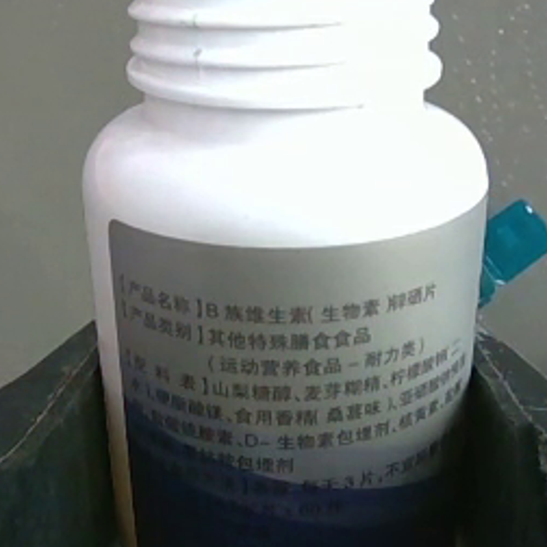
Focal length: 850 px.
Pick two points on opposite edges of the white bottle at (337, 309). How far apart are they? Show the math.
Actual span ≈ 4.6 cm
Edges: (96, 309), (474, 309)
Span in the image = 474 - 96 = 378 px
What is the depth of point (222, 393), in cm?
9.4
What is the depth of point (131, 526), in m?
0.114
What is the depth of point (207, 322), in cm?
9.1
